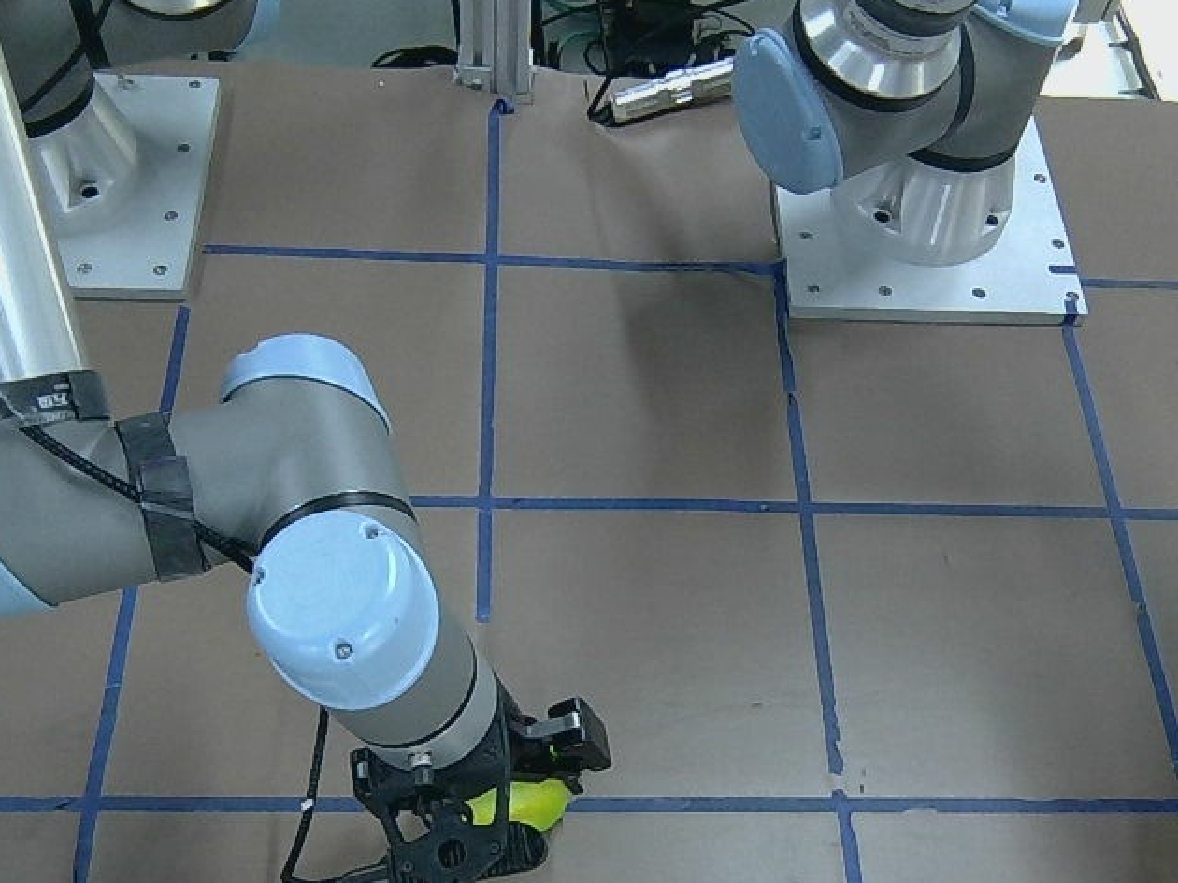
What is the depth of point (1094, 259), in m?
1.13
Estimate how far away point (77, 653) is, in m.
0.90
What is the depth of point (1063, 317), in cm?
108.7
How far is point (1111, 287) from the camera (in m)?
1.10
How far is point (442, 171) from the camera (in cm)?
114.6
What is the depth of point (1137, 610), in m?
0.95
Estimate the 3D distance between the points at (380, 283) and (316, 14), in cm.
146.8
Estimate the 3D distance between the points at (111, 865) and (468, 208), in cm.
61.1
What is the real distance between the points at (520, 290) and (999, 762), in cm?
53.4
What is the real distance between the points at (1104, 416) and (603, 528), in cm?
41.8
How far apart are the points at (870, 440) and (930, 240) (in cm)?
19.2
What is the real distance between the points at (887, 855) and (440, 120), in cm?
75.0
